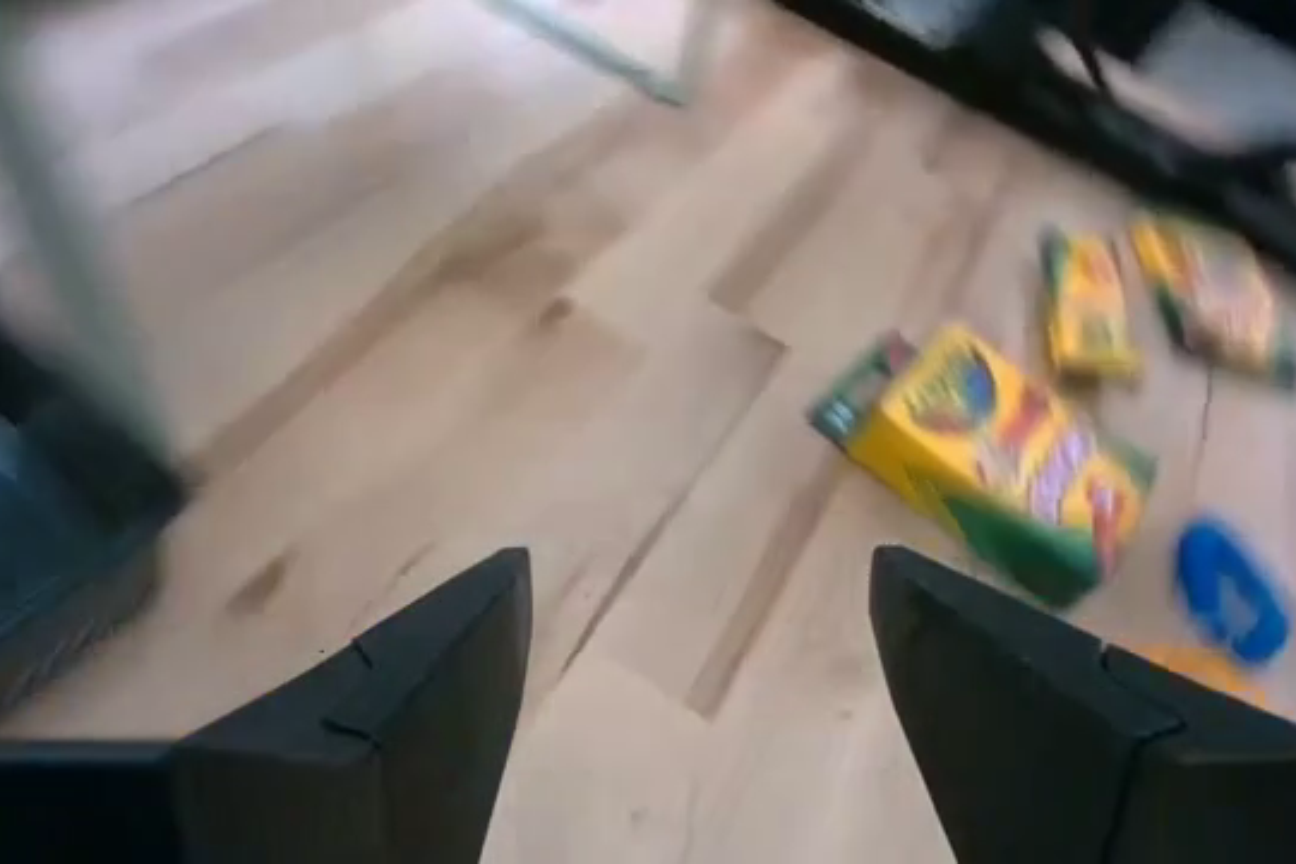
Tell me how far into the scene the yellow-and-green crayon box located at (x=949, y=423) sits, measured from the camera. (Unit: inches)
The distance between the lens and the yellow-and-green crayon box located at (x=949, y=423) is 11.1 inches.
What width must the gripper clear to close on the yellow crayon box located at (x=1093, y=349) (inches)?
The span of the yellow crayon box located at (x=1093, y=349) from edge to edge is 1.4 inches.
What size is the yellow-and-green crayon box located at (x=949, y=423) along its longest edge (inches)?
Physically, the yellow-and-green crayon box located at (x=949, y=423) is about 4.6 inches in length.
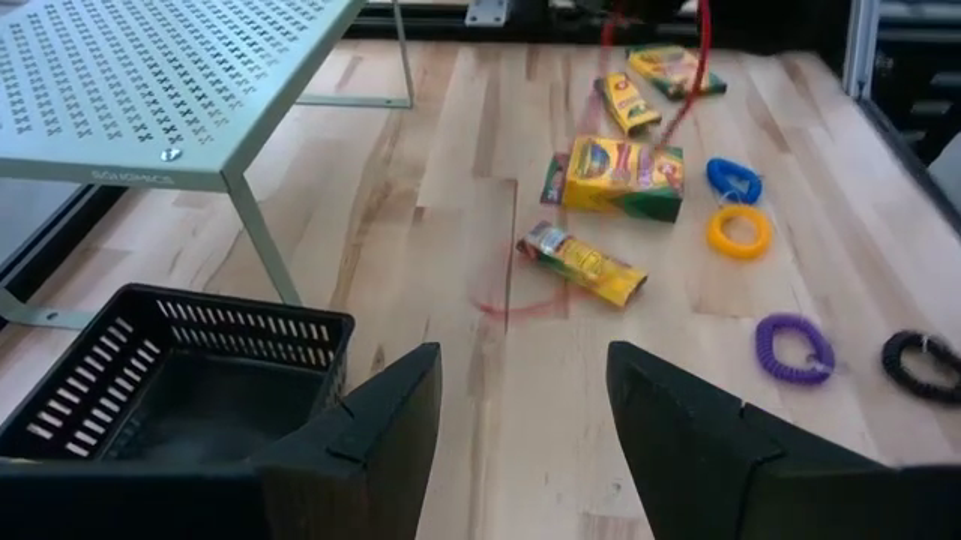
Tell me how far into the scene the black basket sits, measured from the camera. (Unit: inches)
The distance between the lens and the black basket is 12.4 inches.
